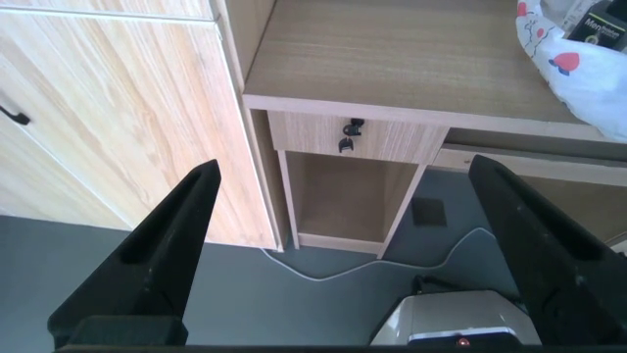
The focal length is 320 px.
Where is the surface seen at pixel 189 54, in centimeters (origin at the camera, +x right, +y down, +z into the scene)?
(-16.6, -17.5, 43.0)

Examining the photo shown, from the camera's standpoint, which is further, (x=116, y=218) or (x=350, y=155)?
(x=116, y=218)

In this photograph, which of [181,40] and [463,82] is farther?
[463,82]

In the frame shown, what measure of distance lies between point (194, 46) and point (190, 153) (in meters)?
0.24

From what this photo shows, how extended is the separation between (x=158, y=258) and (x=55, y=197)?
40.09 inches

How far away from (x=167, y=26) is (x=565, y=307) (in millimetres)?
462

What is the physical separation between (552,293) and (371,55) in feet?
1.65

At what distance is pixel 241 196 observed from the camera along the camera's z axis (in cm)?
73.5

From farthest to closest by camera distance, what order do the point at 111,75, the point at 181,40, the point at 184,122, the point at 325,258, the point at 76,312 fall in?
1. the point at 325,258
2. the point at 184,122
3. the point at 111,75
4. the point at 181,40
5. the point at 76,312

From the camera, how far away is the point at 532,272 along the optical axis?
0.09m

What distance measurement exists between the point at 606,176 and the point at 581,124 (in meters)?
0.18

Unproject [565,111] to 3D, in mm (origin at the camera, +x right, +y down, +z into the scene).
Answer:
(364, -106, 463)

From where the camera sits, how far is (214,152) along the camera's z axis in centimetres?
60.5

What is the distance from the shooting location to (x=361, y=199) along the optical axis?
3.404 feet

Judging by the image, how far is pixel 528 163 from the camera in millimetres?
551

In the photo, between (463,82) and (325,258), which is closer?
(463,82)

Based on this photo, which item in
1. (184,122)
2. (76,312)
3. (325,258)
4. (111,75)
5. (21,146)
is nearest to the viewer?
(76,312)

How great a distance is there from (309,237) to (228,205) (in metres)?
0.32

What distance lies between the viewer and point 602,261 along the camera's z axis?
8.0cm

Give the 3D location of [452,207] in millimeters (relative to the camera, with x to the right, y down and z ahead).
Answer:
(501, 82, 1167)

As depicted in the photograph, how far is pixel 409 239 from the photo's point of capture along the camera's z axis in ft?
3.62

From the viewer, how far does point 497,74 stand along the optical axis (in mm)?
504

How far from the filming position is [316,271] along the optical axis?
105.1 cm
